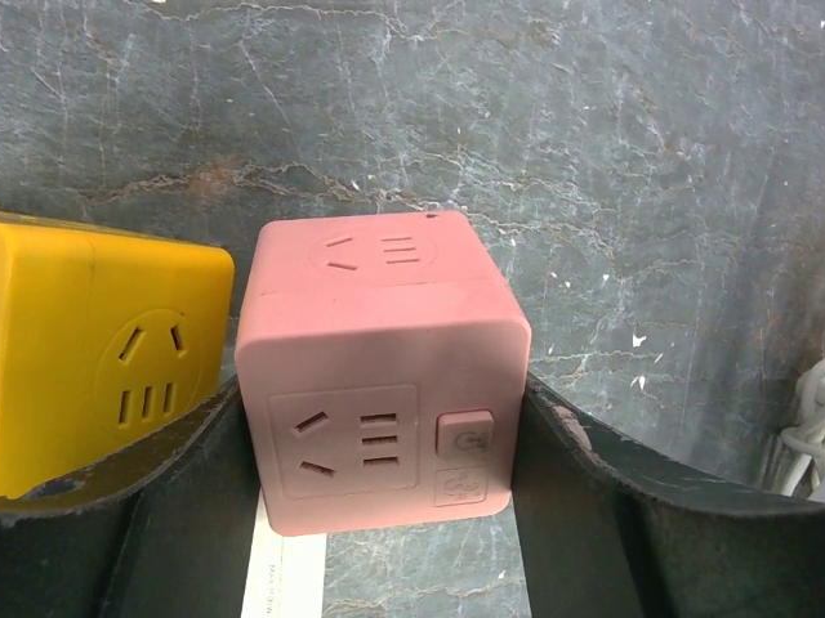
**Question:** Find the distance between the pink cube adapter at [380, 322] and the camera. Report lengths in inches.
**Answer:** About 4 in

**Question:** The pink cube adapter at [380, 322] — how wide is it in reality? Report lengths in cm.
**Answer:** About 6 cm

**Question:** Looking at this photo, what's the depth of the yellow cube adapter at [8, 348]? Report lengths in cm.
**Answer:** About 10 cm

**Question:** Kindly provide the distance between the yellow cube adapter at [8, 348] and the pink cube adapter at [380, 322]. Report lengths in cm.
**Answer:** About 7 cm

